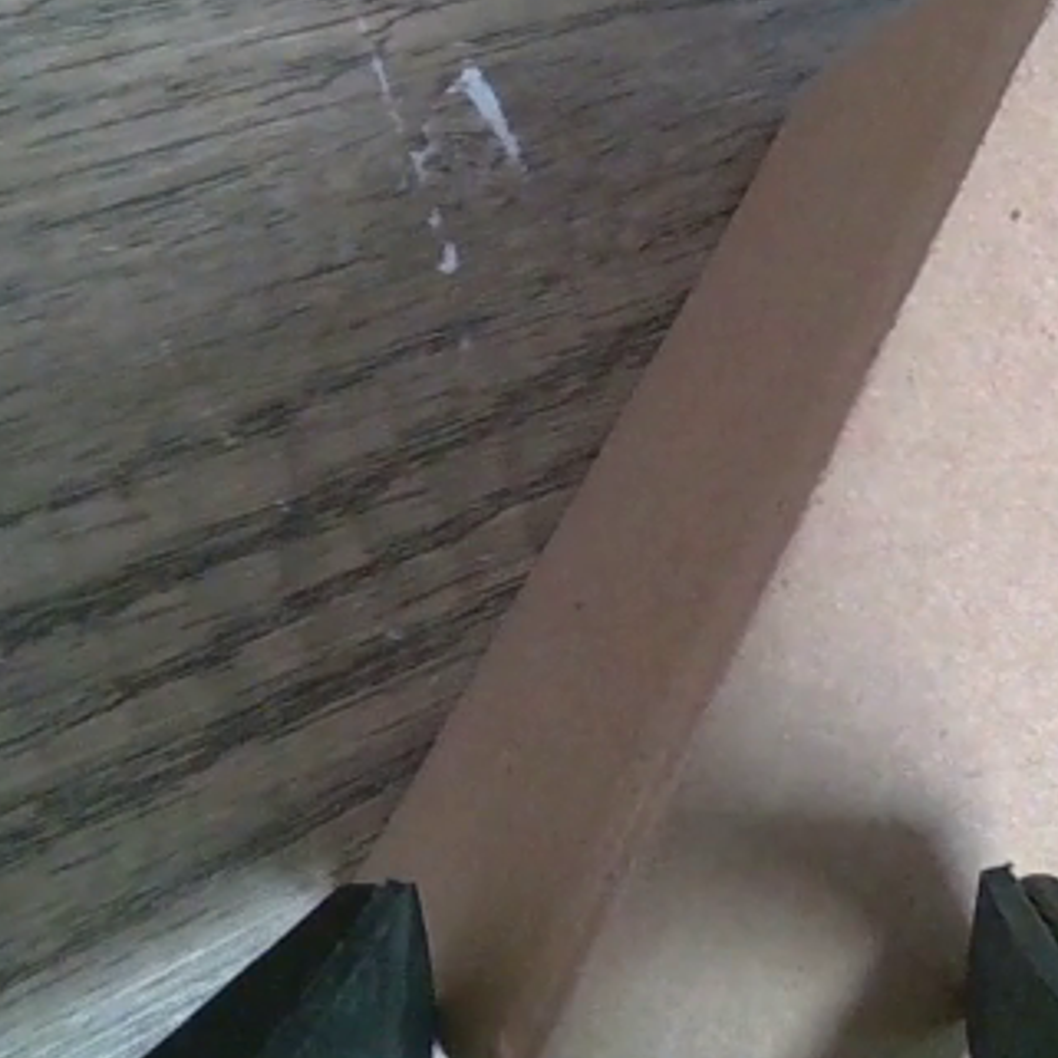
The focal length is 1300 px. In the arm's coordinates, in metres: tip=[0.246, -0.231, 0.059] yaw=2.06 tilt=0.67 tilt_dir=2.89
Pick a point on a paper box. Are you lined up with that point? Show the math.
Paper box: at (1020, 522)
Where the gripper would land, going straight down: (700, 956)
Offset right in the image ≈ 0.025 m
Offset up in the image ≈ 0.032 m
Image right, in the arm's axes = (cos(yaw), sin(yaw)) = (cos(2.06), sin(2.06)) = (-0.470, 0.883)
Image up, in the arm's axes = (-sin(yaw), cos(yaw)) = (-0.883, -0.470)
Move = offset right × image right + offset up × image up = 0.025 × (-0.470, 0.883) + 0.032 × (-0.883, -0.470) = (-0.040, 0.007) m
New position = tip + move = (0.246, -0.231) + (-0.040, 0.007) = (0.206, -0.224) m
Length of the move = √((-0.040)² + 0.007²) = 0.041 m
Lined up (within 0.02 m)? 0.041 ≥ 0.02, so no
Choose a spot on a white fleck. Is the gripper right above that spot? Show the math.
White fleck: at (469, 80)
Where the gripper would land, going straight down: (700, 956)
Offset right in the image ≈ -0.001 m
Offset up in the image ≈ 0.082 m
Image right, in the arm's axes = (cos(yaw), sin(yaw)) = (cos(2.06), sin(2.06)) = (-0.470, 0.883)
Image up, in the arm's axes = (-sin(yaw), cos(yaw)) = (-0.883, -0.470)
Move = offset right × image right + offset up × image up = -0.001 × (-0.470, 0.883) + 0.082 × (-0.883, -0.470) = (-0.072, -0.039) m
New position = tip + move = (0.246, -0.231) + (-0.072, -0.039) = (0.174, -0.270) m
Length of the move = √((-0.072)² + (-0.039)²) = 0.082 m
Lined up (within 0.02 m)? 0.082 ≥ 0.02, so no
